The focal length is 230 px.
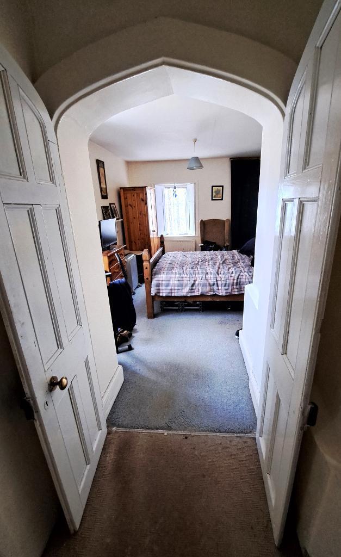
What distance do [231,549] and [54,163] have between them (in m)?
2.05

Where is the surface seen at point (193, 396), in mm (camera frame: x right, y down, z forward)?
(203, 1024, 1967)

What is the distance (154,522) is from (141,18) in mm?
2493

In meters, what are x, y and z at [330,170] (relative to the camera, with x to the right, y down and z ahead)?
(0.43, -0.29, 0.61)

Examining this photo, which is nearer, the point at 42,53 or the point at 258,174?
the point at 42,53

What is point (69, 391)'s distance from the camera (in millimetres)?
1128

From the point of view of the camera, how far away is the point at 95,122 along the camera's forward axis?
1.50m

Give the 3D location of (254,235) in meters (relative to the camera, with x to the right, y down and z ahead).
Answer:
(2.13, -1.09, 5.75)

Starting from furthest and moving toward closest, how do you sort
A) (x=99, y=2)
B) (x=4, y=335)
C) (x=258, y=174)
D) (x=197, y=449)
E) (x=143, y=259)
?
(x=258, y=174)
(x=143, y=259)
(x=197, y=449)
(x=99, y=2)
(x=4, y=335)

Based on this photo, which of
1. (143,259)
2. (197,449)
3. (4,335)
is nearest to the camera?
(4,335)

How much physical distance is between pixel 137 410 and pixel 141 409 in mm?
26

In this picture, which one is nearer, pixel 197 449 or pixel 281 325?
pixel 281 325

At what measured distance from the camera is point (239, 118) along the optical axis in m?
2.97

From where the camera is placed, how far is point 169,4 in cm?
103

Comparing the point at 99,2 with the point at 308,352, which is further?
the point at 99,2

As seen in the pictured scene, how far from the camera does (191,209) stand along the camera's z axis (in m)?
5.95

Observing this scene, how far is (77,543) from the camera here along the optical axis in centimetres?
111

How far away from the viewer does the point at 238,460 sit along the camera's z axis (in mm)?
1447

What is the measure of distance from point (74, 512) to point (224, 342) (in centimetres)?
196

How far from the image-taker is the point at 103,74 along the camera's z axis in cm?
111

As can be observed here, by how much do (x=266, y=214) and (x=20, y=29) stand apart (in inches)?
65.8

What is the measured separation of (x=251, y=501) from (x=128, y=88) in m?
2.40

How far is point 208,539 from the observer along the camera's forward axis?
1.12 m
